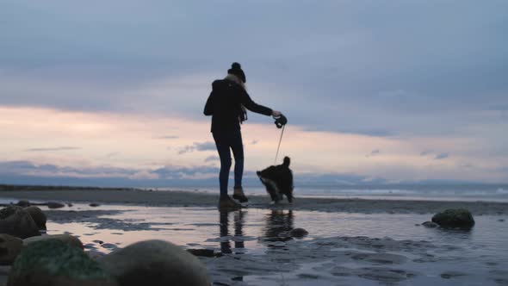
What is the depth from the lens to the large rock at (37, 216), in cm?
558.6
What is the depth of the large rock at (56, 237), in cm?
330.0
